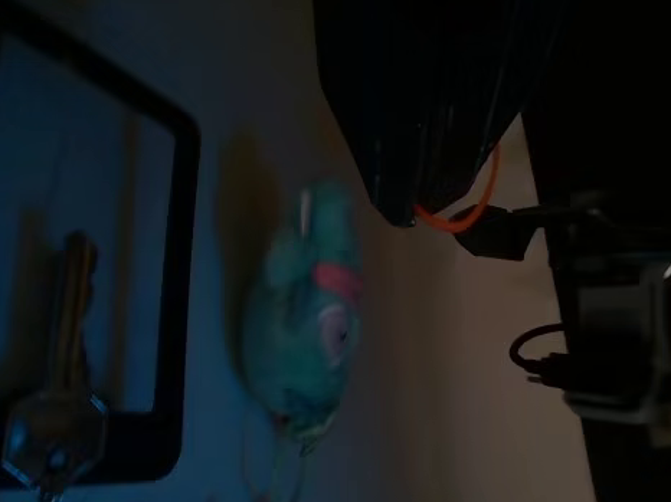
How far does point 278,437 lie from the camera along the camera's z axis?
0.222 meters

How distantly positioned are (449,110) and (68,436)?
3.61 inches

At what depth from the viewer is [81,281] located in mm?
121

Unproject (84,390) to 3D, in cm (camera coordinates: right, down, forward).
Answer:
(-5.0, 2.8, 11.4)

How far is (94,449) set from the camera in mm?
112

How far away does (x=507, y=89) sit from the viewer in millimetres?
75

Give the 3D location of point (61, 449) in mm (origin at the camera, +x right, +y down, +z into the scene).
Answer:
(-52, 38, 108)

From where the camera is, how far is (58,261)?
4.90 inches

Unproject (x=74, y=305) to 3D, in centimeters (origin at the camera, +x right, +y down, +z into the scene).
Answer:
(-5.3, 1.1, 11.8)

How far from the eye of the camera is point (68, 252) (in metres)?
0.125

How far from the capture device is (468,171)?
8.7cm

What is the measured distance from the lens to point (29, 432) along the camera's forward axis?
0.105 meters

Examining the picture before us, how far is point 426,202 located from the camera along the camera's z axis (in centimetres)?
9.3
